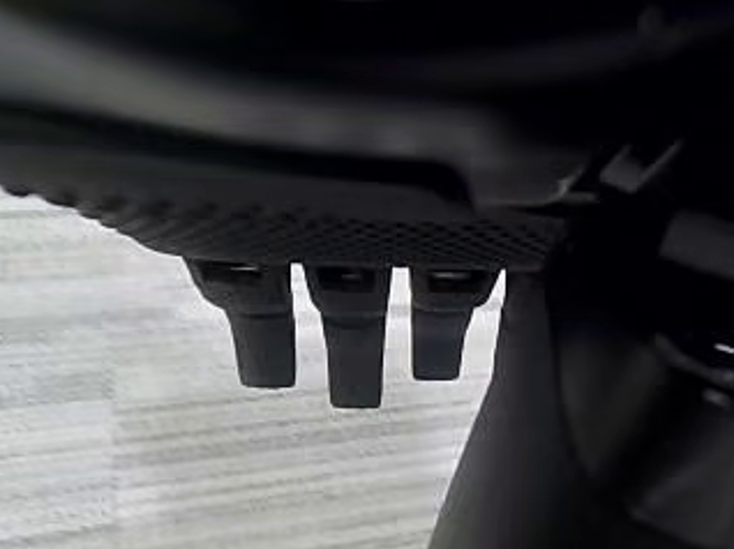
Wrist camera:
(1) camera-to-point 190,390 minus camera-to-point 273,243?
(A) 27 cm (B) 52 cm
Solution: (B)
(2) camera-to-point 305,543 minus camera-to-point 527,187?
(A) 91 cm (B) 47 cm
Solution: (B)
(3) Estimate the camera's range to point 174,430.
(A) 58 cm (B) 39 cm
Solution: (A)
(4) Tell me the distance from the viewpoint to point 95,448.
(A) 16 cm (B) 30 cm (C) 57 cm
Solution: (C)
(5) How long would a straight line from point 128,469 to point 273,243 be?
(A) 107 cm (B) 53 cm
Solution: (B)
